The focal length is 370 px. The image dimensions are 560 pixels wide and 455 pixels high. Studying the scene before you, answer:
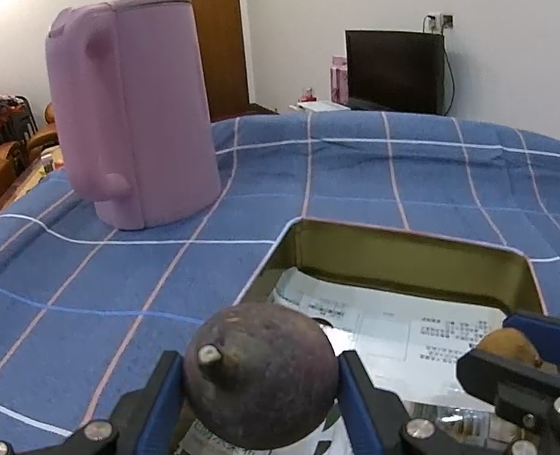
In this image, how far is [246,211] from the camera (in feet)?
1.110

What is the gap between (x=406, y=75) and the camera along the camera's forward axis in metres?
1.595

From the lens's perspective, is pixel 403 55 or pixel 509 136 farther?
pixel 403 55

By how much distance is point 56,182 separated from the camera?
37.8 centimetres

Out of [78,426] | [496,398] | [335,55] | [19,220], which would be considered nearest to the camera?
[496,398]

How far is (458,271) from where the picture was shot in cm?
20.4

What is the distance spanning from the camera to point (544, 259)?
25.0 cm

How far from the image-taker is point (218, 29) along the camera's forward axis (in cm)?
375.6

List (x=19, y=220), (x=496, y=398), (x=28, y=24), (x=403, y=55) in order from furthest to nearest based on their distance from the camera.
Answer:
(x=28, y=24) → (x=403, y=55) → (x=19, y=220) → (x=496, y=398)

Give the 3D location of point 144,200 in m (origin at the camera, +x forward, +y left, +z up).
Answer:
(0.314, 0.122, 0.026)

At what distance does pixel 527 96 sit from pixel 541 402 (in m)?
1.499

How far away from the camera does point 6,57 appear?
9.348 feet

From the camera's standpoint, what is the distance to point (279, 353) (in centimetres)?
9.3

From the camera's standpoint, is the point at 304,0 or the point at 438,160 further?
the point at 304,0

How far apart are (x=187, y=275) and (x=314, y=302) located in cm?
9.3

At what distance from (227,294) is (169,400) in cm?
14.0

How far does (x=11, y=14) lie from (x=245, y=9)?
106.26 inches

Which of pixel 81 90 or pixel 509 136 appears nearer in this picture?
pixel 81 90

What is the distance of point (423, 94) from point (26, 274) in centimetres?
168.8

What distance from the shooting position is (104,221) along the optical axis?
33.7 centimetres

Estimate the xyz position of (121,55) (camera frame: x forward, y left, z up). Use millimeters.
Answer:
(253, 124, 143)

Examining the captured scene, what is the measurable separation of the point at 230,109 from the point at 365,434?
4451 millimetres

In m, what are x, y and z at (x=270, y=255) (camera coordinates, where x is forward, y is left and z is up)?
(0.192, 0.005, -0.015)
